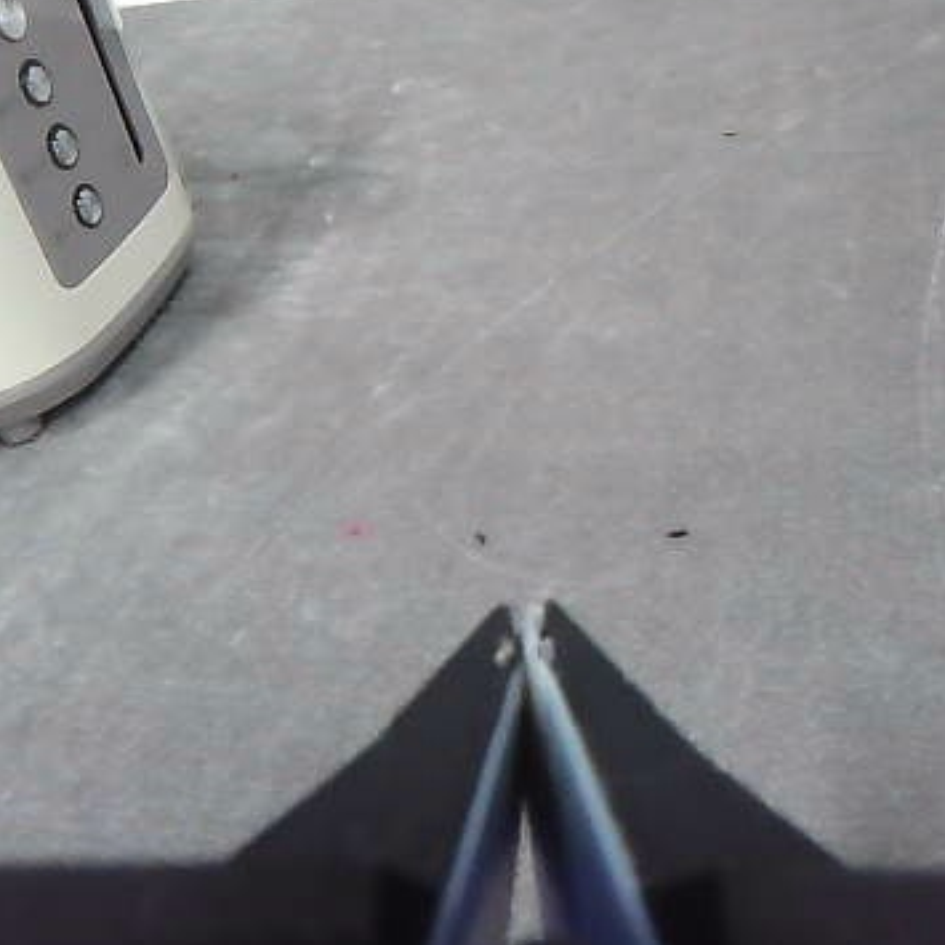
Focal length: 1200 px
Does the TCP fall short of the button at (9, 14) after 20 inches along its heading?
No.
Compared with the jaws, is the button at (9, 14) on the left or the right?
My answer: left.
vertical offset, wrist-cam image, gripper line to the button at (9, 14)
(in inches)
2.0 inches up in the tool frame.
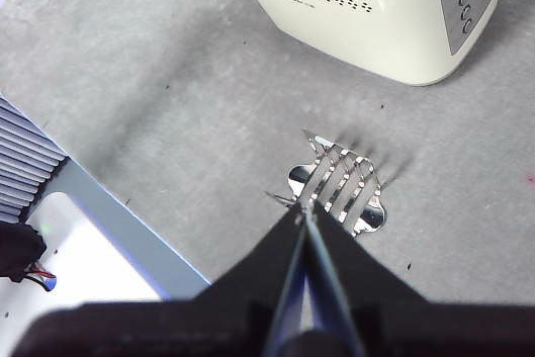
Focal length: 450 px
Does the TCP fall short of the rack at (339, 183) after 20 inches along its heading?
No.
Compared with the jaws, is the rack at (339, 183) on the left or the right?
My answer: right.
